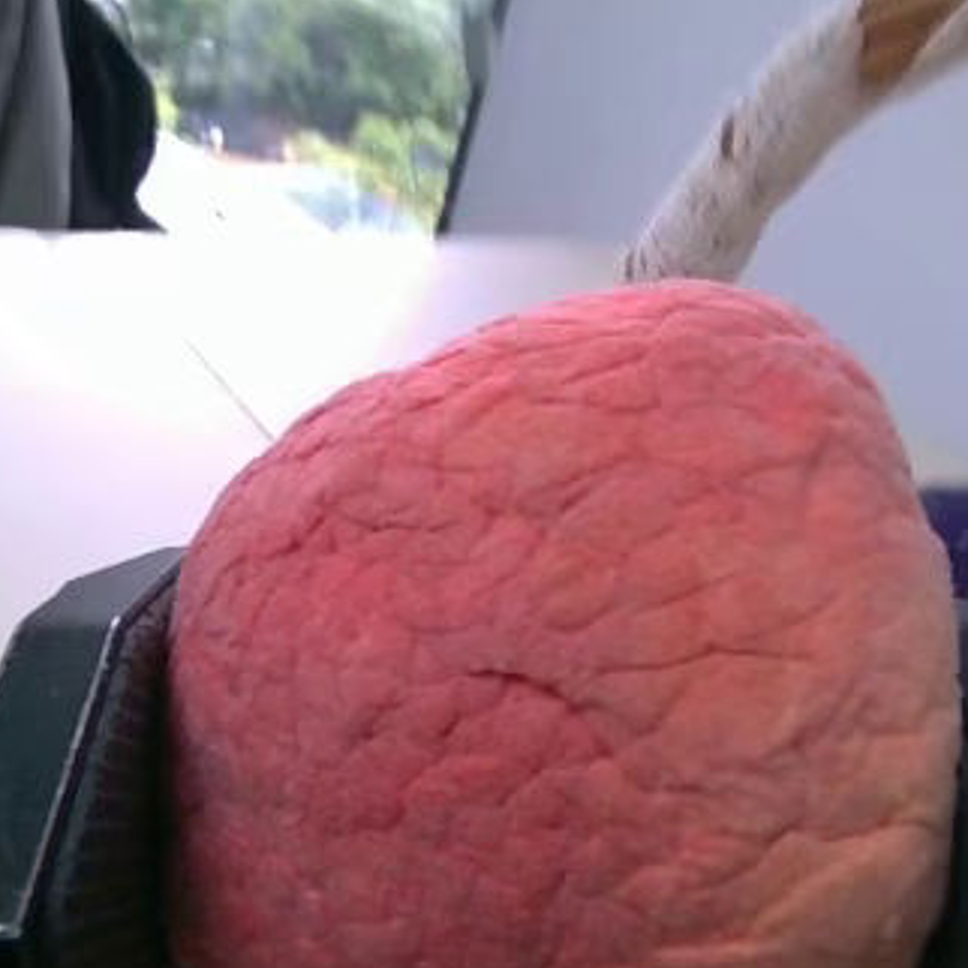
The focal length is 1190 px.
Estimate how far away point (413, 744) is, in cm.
6.6
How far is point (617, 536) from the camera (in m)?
0.066
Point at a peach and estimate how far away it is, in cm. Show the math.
Location: (560, 726)
Edges: (175, 730), (957, 730)
Size in the image = 957 − 175 = 782 px
True size ≈ 4.5 cm
Depth = focal length × true size ÷ size in the image = 1190 × 4.5 ÷ 782 = 6.8 cm
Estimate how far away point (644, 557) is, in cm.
6.5
